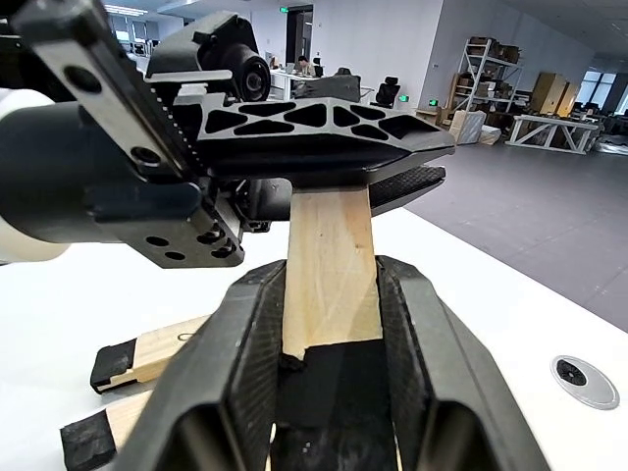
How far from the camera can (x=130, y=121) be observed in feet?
0.259

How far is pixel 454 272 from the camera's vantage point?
0.425m

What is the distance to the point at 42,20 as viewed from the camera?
0.064 m

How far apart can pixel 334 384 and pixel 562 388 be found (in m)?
0.308

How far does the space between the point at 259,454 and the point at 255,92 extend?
0.176 metres

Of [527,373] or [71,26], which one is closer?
[71,26]

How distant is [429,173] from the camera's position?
13.4cm

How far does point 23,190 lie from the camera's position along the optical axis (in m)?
0.106

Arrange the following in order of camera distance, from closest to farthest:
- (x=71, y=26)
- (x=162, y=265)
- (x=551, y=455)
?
(x=71, y=26) → (x=162, y=265) → (x=551, y=455)

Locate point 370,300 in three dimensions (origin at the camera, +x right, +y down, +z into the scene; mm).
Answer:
(14, 15, 89)

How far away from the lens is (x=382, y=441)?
72 mm

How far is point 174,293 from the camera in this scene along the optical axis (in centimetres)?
32.6

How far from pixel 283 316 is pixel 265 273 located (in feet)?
0.046

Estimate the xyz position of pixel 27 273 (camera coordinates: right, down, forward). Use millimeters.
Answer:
(-326, 24, 328)

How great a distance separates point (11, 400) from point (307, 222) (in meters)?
0.277

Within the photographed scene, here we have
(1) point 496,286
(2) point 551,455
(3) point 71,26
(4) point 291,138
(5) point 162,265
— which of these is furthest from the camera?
(1) point 496,286

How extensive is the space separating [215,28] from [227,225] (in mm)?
112

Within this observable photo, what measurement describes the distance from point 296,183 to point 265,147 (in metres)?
0.015

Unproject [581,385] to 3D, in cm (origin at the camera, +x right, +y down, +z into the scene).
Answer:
(24.6, 12.6, 27.9)

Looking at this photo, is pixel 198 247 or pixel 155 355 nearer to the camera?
pixel 198 247

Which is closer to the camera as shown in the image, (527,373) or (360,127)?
(360,127)

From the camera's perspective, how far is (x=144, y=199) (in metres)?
0.099

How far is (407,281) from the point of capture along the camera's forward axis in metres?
0.074
